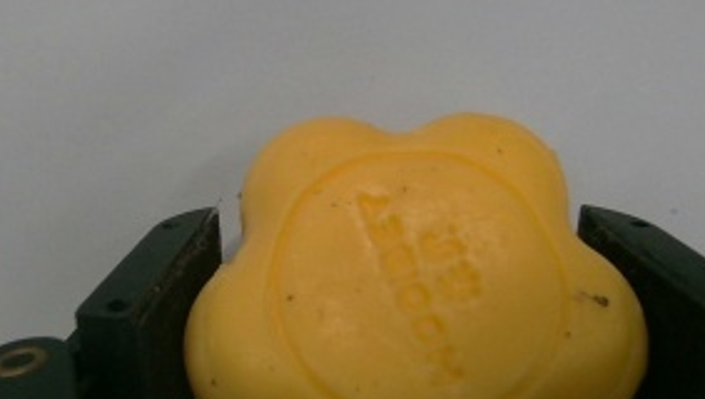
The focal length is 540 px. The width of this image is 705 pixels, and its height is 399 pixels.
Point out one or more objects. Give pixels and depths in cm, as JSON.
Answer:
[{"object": "sheet", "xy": [63, 63], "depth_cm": 12.4}, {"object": "soap", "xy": [417, 312], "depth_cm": 6.3}]

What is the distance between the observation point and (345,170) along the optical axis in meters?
0.07

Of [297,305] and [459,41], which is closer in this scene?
[297,305]

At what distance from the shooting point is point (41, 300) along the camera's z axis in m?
0.10

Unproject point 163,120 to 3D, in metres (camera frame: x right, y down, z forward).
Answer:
(-0.042, -0.017, 0.119)

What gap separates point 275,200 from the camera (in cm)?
7.2

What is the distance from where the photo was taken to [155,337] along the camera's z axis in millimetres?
69

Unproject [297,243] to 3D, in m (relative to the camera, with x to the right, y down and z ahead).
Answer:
(-0.007, 0.005, 0.067)

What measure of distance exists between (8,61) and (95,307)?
87 millimetres

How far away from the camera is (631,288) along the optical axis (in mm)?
75

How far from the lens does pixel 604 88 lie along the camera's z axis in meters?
0.13

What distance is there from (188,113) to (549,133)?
81mm

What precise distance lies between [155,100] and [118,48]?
18 millimetres

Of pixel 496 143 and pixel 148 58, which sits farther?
pixel 148 58

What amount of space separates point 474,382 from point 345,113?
0.07m

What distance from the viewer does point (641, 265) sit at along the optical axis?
0.258ft

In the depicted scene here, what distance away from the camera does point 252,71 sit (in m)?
0.12
